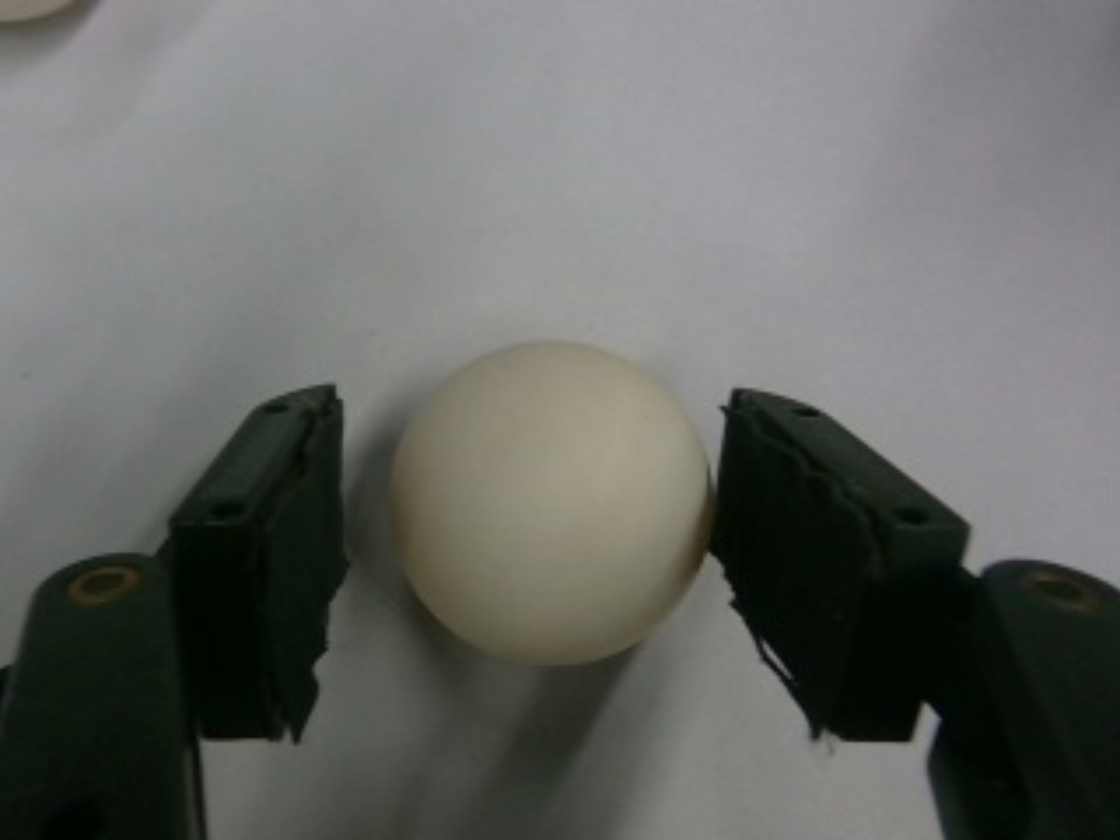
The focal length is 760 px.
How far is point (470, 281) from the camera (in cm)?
12.4
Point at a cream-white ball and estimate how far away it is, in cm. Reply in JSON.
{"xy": [551, 495], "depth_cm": 8.1}
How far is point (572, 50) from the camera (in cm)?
13.6
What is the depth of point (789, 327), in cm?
12.9
